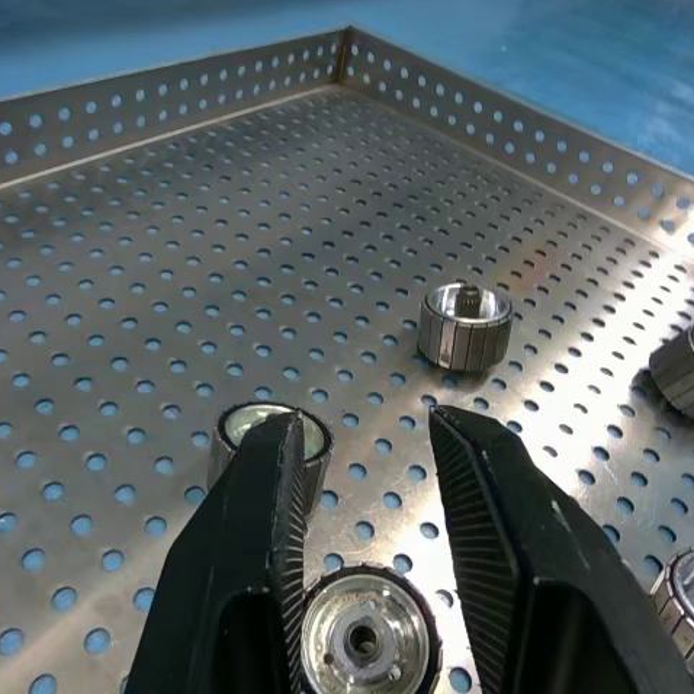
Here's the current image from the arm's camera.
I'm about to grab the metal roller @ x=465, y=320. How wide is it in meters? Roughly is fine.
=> 0.04 m
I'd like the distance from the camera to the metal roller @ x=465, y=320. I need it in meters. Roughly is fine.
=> 0.22 m
